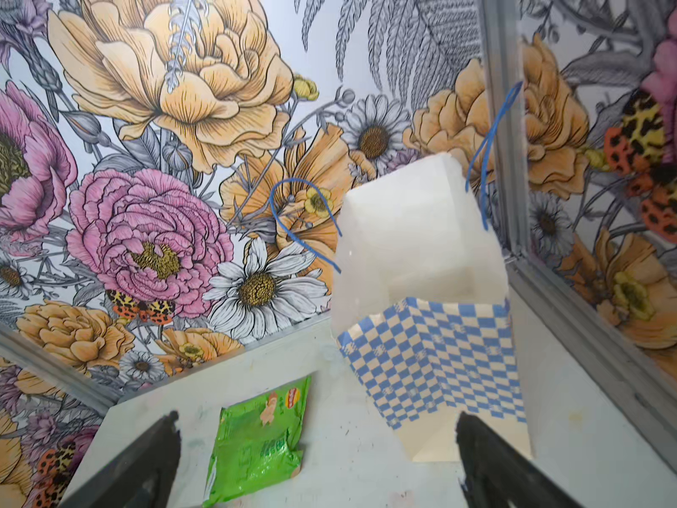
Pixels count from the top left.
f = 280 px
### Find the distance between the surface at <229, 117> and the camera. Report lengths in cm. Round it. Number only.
48

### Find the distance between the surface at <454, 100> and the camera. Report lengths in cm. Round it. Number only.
51

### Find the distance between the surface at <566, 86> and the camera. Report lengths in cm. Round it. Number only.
40

